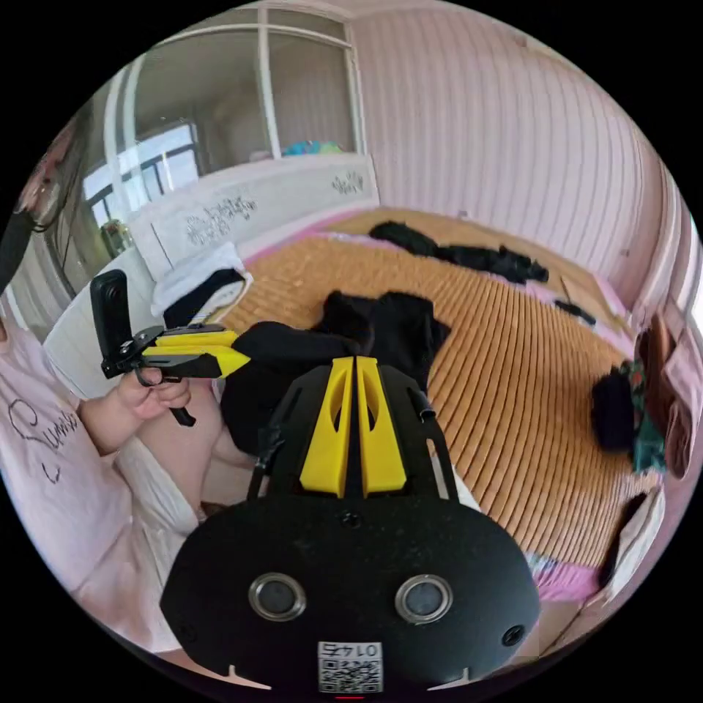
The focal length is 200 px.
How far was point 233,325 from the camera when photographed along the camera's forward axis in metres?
0.625

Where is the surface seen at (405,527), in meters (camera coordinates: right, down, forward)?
(0.014, 0.044, 0.042)

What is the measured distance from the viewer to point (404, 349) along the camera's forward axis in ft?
1.706

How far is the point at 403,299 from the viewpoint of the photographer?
648mm

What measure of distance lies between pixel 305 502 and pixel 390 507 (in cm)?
2.4

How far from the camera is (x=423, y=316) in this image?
576mm

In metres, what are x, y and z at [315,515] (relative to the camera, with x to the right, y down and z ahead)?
(-0.010, 0.042, 0.045)

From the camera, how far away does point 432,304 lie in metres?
0.605

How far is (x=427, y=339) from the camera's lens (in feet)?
1.705

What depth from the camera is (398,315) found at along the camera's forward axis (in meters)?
0.602

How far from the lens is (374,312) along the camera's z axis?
610 millimetres

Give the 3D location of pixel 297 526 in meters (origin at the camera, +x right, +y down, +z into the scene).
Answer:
(-0.014, 0.044, 0.042)

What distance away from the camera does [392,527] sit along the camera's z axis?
4.2cm
